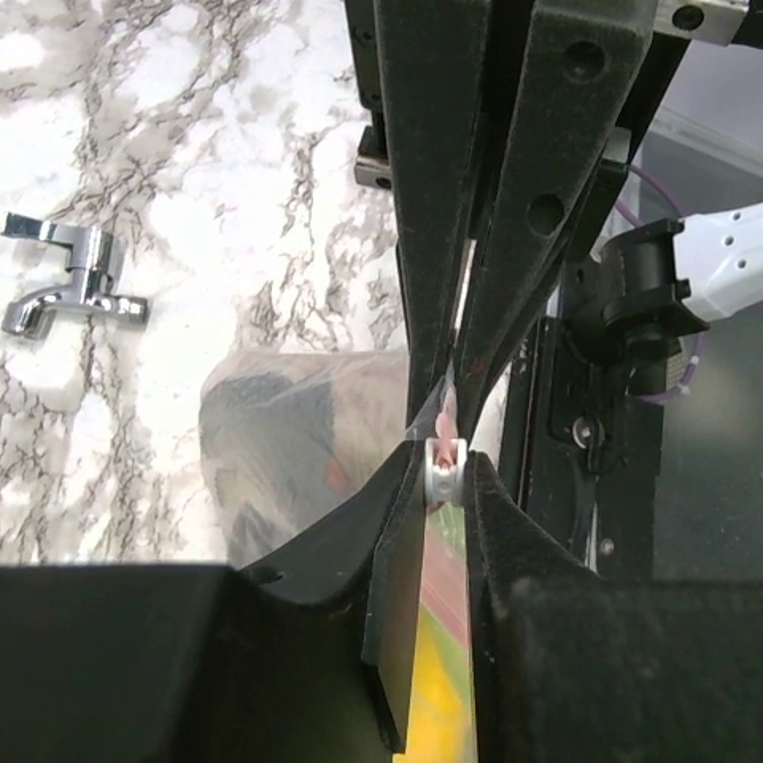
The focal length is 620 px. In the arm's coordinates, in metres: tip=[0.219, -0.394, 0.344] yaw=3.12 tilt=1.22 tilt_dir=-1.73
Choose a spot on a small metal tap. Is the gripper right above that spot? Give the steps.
Small metal tap: pixel (92, 266)
Spot straight below the gripper: (304, 554)
Offset right in the image ≈ -0.156 m
Offset up in the image ≈ 0.183 m
Image right, in the arm's axes = (cos(yaw), sin(yaw)) = (cos(3.12), sin(3.12)) = (-1.000, 0.022)
Image up, in the arm's axes = (-sin(yaw), cos(yaw)) = (-0.022, -1.000)
Move = offset right * image right + offset up * image up = -0.156 * (-1.000, 0.022) + 0.183 * (-0.022, -1.000) = (0.152, -0.186) m
Target = tip + move = (0.219, -0.394) + (0.152, -0.186) = (0.371, -0.580) m
Distance to move = sqrt(0.152^2 + (-0.186)^2) = 0.240 m
Lined up (within 0.02 m)? 0.240 >= 0.02, so no
